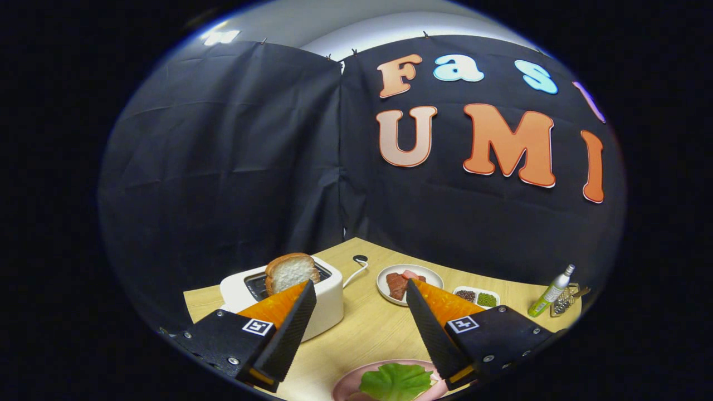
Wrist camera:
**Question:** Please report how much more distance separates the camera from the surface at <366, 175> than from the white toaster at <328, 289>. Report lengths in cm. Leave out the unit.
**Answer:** 78.8

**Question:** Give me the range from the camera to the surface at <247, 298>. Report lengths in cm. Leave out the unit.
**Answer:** 18.6

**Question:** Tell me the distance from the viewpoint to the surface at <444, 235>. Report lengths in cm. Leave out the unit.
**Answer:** 72.1

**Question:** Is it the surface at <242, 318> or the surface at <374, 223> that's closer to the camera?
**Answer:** surface at <242, 318>

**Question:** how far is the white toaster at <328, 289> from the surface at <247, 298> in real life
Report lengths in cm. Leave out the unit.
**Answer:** 12.8

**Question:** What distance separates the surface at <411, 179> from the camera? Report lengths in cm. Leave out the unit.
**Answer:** 81.5

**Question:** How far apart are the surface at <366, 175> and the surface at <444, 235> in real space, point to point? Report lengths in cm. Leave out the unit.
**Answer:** 57.8

